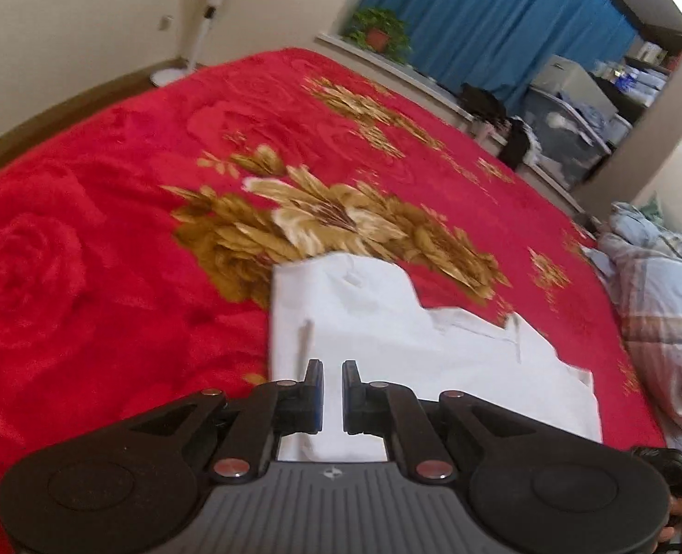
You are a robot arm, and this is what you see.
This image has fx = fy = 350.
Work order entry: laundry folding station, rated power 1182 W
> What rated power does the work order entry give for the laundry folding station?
The rated power given is 1182 W.
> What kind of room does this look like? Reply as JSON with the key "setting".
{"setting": "bedroom"}
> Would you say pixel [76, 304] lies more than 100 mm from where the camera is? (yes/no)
yes
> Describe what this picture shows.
A black two-fingered gripper is held over a white garment spread on a red bedspread with gold flowers, with a blue curtain and a potted plant in the background.
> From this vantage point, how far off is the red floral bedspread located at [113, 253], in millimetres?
Seen from the camera, the red floral bedspread located at [113, 253] lies at a depth of 232 mm.
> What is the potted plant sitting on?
The windowsill
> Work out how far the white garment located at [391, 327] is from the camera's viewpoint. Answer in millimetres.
Relative to the camera, the white garment located at [391, 327] sits at a depth of 304 mm.
